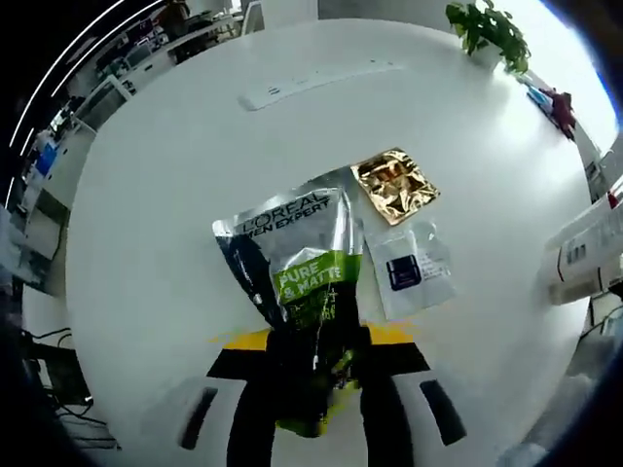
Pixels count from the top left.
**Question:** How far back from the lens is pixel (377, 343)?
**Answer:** It's roughly 3.1 in from the lens.

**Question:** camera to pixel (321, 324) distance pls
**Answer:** It's 3.8 in away.

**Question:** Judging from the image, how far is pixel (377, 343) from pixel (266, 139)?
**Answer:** approx 7.7 in

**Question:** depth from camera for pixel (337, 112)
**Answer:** The depth is 7.9 in.

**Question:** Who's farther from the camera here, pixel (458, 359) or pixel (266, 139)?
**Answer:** Probably pixel (266, 139).

